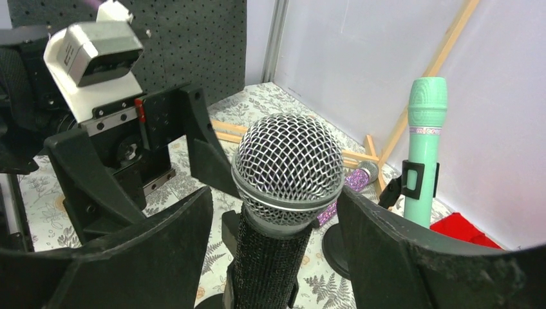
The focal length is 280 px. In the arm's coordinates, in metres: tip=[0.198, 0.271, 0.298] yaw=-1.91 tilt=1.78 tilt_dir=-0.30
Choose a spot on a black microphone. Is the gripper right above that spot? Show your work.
Black microphone: at (287, 164)
Where the gripper would land: (274, 191)
Gap right in the picture ≈ -0.001 m
Gap up in the picture ≈ -0.019 m, after correcting for the viewing angle (in raw pixels, the point is above the landing spot)
Picture right, in the arm's axes = (cos(yaw), sin(yaw)) = (cos(-1.91), sin(-1.91)) = (-0.333, -0.943)
Picture up, in the arm's axes = (-sin(yaw), cos(yaw)) = (0.943, -0.333)
Move = gap right · picture right + gap up · picture up = -0.001 · (-0.333, -0.943) + (-0.019) · (0.943, -0.333) = (-0.018, 0.007) m
Target = tip + move = (0.198, 0.271) + (-0.018, 0.007) = (0.180, 0.278) m
Distance to move = √((-0.018)² + 0.007²) = 0.019 m
Lined up (within 0.02 m)? 0.019 < 0.02, so yes
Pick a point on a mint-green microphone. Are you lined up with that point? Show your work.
Mint-green microphone: at (427, 106)
Where the gripper would land: (274, 191)
Gap right in the picture ≈ 0.189 m
Gap up in the picture ≈ 0.196 m
Picture right, in the arm's axes = (cos(yaw), sin(yaw)) = (cos(-1.91), sin(-1.91)) = (-0.333, -0.943)
Picture up, in the arm's axes = (-sin(yaw), cos(yaw)) = (0.943, -0.333)
Move = gap right · picture right + gap up · picture up = 0.189 · (-0.333, -0.943) + 0.196 · (0.943, -0.333) = (0.122, -0.243) m
Target = tip + move = (0.198, 0.271) + (0.122, -0.243) = (0.320, 0.028) m
Distance to move = √(0.122² + (-0.243)²) = 0.272 m
Lined up (within 0.02 m)? 0.272 ≥ 0.02, so no
